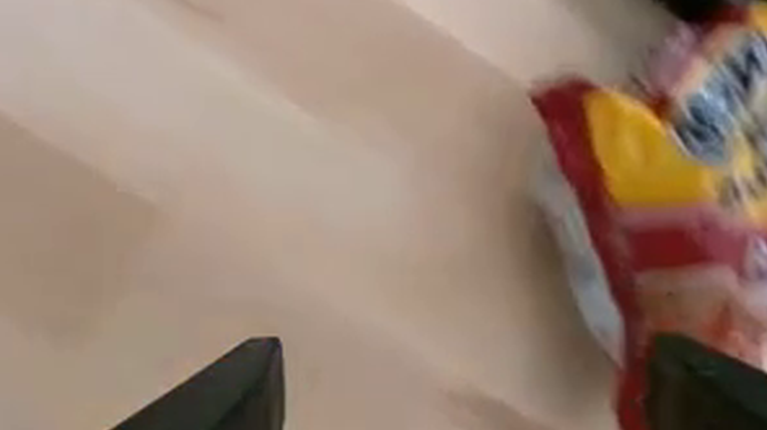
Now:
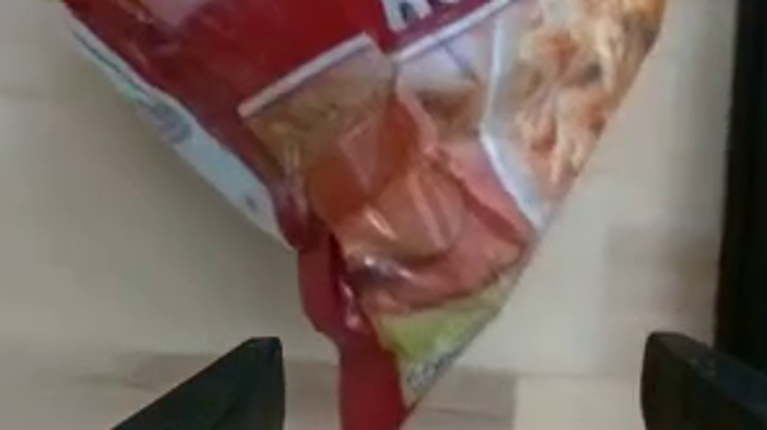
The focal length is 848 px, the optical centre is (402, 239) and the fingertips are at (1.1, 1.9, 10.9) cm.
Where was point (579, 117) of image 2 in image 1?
out of view
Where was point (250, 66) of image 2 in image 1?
[659, 262]
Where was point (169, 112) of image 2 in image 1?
[589, 267]
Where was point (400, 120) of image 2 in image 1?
[725, 320]
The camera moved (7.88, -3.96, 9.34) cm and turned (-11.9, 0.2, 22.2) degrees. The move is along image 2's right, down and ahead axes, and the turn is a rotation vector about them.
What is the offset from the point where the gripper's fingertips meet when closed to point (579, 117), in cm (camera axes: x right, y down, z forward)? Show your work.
Same point in image 1: out of view, so can't triangulate
Depth: about 13.5 cm
Right of the camera = (x - centre x) * depth / focal length = (579 - 402) * 13.5 / 848 = 2.8 cm
Down from the camera = (y - centre y) * depth / focal length = (117 - 239) * 13.5 / 848 = -1.9 cm
From the fingertips = (right, down, depth) - fingertips = (2.8, -1.9, 13.5) - (1.1, 1.9, 10.9) = (1.7, -3.8, 2.6) cm
Between the fingers? no
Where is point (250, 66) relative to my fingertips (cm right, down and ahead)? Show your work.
Same point in image 1: (659, 262)
Lens distortion: small
With the camera's turn undone = (659, 262) rotated by (11.9, -0.2, -22.2) degrees = (618, -13)
Parallax in x = 618 - 250 = 368 px
Pixels from centre = 618 - 402 = 216 px
Depth = (focal length * move right - pixels from centre * move ahead) / parallax = (848 * 7.88 - 216 * 9.34) / 368 = (6682.24 - 2017.44) / 368 = 4664.8 / 368 = 12.7 cm
Right of the camera = (x - centre x) * depth / focal length = (250 - 402) * 12.7 / 848 = -2.3 cm
Down from the camera = (y - centre y) * depth / focal length = (66 - 239) * 12.7 / 848 = -2.6 cm
From the fingertips = (right, down, depth) - fingertips = (-2.3, -2.6, 12.7) - (1.1, 1.9, 10.9) = (-3.4, -4.5, 1.8) cm
Between the fingers? no
